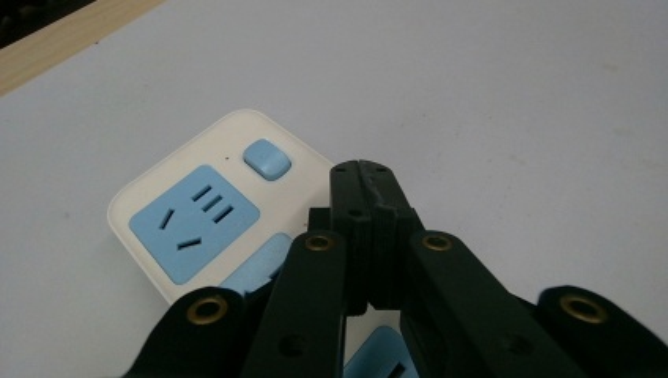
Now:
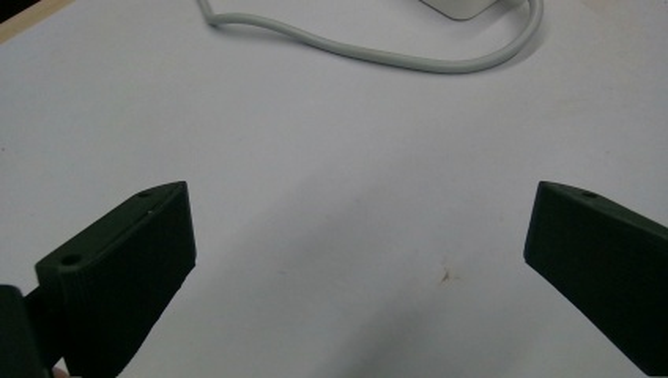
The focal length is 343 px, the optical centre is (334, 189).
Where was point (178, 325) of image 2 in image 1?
out of view
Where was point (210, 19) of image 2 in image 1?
out of view
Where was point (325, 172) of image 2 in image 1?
out of view
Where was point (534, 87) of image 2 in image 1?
out of view
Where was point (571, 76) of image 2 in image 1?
out of view
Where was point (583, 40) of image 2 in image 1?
out of view
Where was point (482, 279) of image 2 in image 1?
out of view
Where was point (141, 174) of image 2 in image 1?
out of view
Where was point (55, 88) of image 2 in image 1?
out of view
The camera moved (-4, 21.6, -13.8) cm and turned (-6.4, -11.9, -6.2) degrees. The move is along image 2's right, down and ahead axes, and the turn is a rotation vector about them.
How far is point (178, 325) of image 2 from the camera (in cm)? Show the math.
Match in image 1: out of view, so can't triangulate
Estimated depth ≈ 16.6 cm
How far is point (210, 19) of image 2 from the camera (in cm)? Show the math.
Match in image 1: out of view, so can't triangulate
Estimated depth ≈ 26.4 cm
